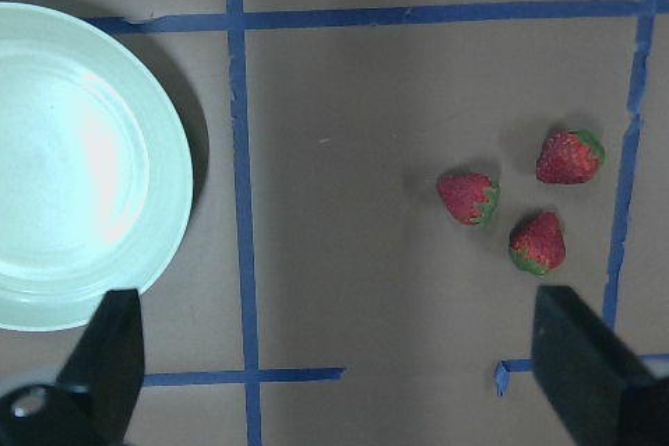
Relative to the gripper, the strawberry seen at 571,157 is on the right.
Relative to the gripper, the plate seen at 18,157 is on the left.
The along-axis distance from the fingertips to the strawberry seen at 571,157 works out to 22.1 cm.
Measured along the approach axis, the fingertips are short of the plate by 23.2 cm.
